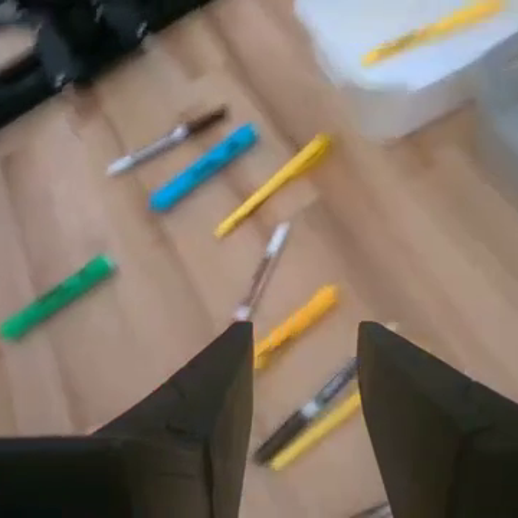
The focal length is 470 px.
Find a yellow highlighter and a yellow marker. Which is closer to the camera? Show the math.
Yellow highlighter: at (324, 297), depth ≈ 35.3 cm
Yellow marker: at (308, 156), depth ≈ 41.4 cm
Comparison: 35.3 < 41.4
Answer: yellow highlighter
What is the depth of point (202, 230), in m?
0.42
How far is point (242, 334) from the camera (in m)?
0.10
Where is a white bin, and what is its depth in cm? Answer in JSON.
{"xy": [402, 92], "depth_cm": 35.1}
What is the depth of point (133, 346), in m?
0.39
